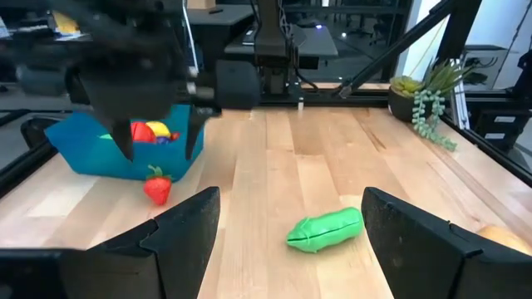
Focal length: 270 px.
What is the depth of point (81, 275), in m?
0.038
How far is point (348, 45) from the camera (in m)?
3.333
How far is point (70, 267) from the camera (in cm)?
3.6
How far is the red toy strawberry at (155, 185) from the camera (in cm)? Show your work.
Real span ≈ 3.1 cm
Edge pixels: (144, 183), (170, 188)
Span in pixels = sqrt((170 - 144)^2 + (188 - 183)^2) = 26 px
Distance = focal length * real span / span in pixels = 270 * 3.1 / 26 = 32.2 cm
